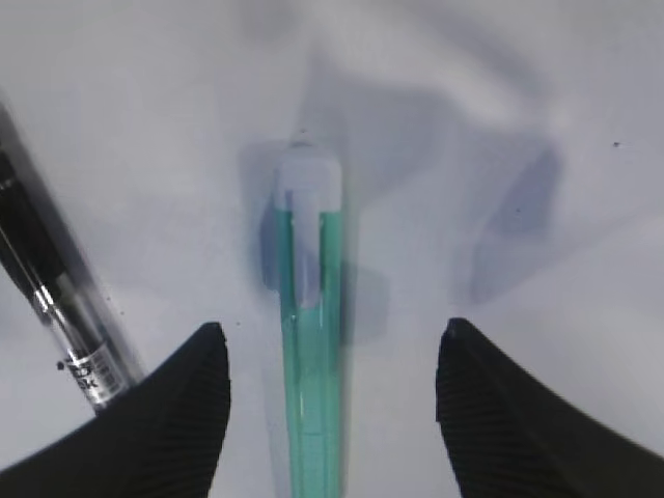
Prompt: Forward distance along the gripper's axis, fingertips to the pen near 31,258?
Response: About 1.5 cm

Prompt: How far laterally do the gripper fingers have to travel to be aligned with the pen near 31,258?
Response: 7.3 cm to the left

Prompt: Is the pen near 31,258 higher or lower than the gripper's aim point in the wrist camera, and by what distance?
Response: 1.4 cm up

